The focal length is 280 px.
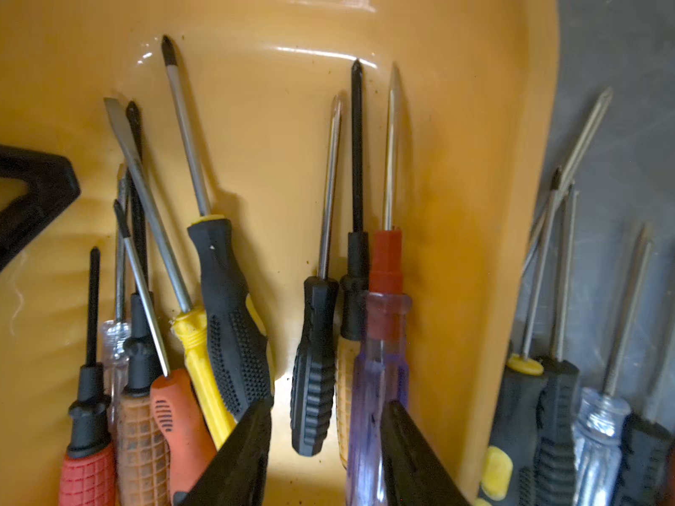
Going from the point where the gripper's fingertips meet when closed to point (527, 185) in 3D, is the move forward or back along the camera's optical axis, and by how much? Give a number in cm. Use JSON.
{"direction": "back", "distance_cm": 3.5}

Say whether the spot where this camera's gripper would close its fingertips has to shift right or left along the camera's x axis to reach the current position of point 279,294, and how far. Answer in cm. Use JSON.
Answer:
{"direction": "left", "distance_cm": 2.1}

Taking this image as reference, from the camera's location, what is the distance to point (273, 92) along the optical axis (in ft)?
0.396

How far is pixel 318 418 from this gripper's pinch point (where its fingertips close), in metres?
0.024

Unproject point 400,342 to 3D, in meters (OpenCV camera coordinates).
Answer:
(0.022, 0.029, 0.102)

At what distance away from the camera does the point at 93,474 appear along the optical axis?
119 mm

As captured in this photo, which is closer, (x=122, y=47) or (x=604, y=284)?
(x=122, y=47)

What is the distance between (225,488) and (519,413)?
116 mm

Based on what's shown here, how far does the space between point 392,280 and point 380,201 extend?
0.123 ft

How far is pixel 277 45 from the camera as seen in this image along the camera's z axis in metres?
0.117

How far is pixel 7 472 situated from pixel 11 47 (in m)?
0.149

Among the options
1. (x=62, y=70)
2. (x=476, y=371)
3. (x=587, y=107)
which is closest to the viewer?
(x=476, y=371)

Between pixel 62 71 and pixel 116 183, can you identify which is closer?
pixel 62 71

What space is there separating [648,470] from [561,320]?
0.213 feet

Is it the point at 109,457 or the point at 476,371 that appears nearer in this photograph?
the point at 476,371

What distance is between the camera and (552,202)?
0.127 metres

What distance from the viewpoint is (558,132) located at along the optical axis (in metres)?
0.124

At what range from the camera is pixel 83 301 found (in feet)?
0.405

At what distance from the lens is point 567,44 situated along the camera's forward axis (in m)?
0.120

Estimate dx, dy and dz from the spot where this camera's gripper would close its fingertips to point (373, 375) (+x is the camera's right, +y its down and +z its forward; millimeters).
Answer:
(19, -11, 5)

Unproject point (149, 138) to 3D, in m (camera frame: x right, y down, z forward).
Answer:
(-0.087, -0.049, 0.124)

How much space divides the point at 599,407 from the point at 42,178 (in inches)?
9.88

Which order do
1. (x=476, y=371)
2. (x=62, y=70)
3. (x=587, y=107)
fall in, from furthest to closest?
(x=587, y=107), (x=62, y=70), (x=476, y=371)

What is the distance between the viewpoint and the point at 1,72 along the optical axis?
0.087m

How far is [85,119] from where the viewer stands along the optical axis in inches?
4.44

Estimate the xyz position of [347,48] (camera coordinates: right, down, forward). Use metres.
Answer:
(0.004, -0.078, 0.117)

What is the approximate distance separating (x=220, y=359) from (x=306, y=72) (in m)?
0.118
